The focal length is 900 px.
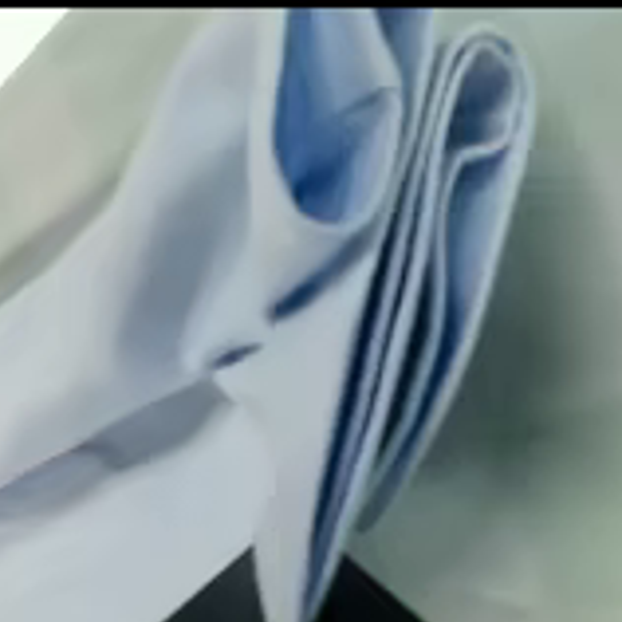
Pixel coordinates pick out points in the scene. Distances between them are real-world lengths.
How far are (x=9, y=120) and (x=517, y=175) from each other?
15.9cm

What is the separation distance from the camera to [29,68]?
0.829 ft

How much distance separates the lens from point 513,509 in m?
0.18

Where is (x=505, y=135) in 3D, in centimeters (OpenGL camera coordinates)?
(3.5, 3.1, -16.6)

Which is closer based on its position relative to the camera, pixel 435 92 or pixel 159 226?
pixel 435 92

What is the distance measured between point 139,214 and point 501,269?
0.09 meters

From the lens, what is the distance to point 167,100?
0.21 metres

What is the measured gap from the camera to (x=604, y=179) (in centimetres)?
15.7

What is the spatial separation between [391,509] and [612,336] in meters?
0.07

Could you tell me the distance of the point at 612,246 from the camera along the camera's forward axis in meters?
0.16

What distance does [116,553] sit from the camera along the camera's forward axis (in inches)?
9.74

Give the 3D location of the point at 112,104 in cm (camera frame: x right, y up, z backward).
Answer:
(-5.0, 5.2, -23.3)

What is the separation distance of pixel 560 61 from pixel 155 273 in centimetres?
10.6

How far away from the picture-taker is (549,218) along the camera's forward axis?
0.546 ft

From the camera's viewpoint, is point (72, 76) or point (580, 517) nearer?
point (580, 517)

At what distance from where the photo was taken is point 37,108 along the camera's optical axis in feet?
0.83

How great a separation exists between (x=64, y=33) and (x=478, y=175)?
12.8cm

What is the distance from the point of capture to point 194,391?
8.78 inches

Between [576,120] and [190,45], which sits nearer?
[576,120]

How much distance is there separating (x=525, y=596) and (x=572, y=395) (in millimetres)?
47

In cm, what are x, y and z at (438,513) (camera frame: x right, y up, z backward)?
(2.8, -4.5, -19.6)
